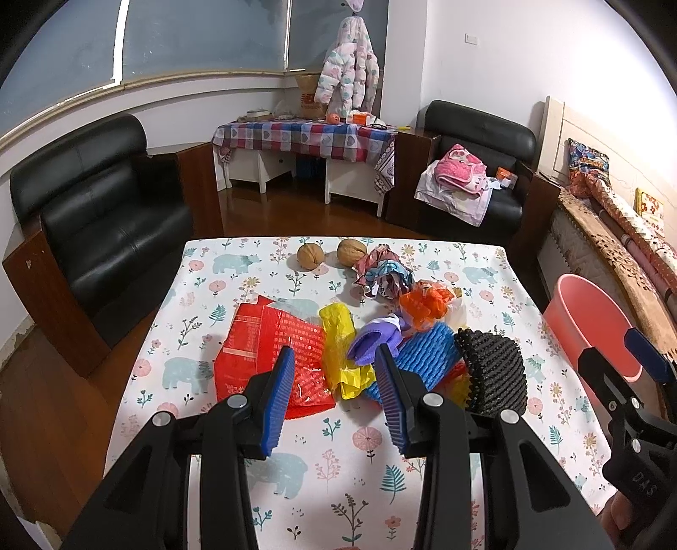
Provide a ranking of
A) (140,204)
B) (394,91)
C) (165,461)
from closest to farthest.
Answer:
(165,461) < (140,204) < (394,91)

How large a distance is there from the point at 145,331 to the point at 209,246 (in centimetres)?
73.0

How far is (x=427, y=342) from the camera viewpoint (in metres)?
0.20

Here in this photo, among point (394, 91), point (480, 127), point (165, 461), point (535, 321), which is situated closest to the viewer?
point (165, 461)

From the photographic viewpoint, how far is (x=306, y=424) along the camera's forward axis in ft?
0.62

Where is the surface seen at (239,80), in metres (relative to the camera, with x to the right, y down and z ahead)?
(-0.734, -1.567, 1.413)

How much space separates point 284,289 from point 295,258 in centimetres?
6.1

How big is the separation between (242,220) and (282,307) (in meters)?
1.41

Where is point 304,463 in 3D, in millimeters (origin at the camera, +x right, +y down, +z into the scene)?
(-24, 132, 162)

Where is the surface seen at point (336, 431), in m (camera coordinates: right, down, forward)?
(0.000, 0.115, 0.185)

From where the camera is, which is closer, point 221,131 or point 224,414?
point 224,414

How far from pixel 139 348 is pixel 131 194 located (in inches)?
28.34

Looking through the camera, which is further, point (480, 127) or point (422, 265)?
point (480, 127)

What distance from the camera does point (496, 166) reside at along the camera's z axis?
127.2 centimetres

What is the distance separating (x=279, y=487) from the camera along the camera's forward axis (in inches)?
5.70

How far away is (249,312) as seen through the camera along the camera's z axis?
0.18m

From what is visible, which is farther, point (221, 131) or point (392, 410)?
point (221, 131)

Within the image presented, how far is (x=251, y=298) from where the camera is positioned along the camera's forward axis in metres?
0.29

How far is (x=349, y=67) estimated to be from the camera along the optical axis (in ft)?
3.89

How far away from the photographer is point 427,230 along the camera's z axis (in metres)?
1.37

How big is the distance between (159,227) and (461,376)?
3.204 ft

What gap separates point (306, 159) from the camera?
6.371ft

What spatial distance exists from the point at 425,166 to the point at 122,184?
149.5 cm
